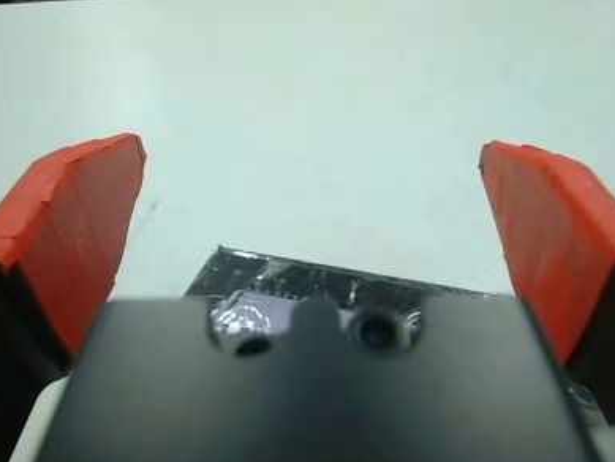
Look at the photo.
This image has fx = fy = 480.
Depth estimate for point [364, 111], please.
A) 133 mm B) 300 mm C) 451 mm D) 199 mm
B

How far away does point [5, 127] sit from the point where this was shot?
A) 573 mm B) 1121 mm C) 292 mm D) 149 mm
C

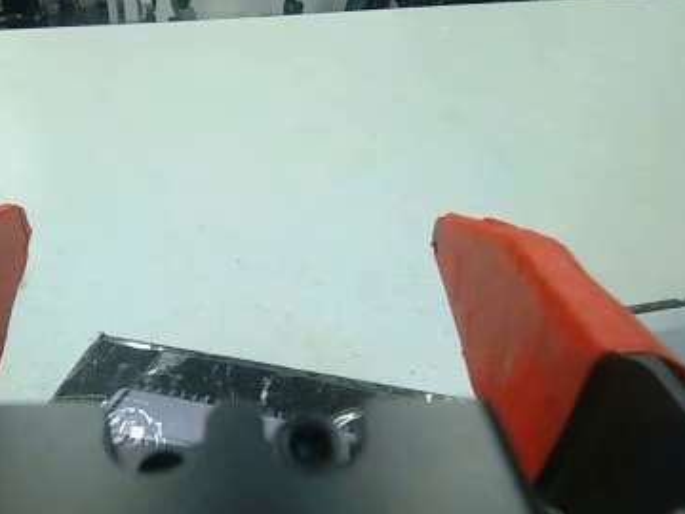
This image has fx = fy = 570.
Depth estimate for point [153, 79], please.
A) 1034 mm B) 670 mm C) 434 mm
C

How far away does point [69, 297] sit from the point where this was shot?
A) 194 mm B) 100 mm
A

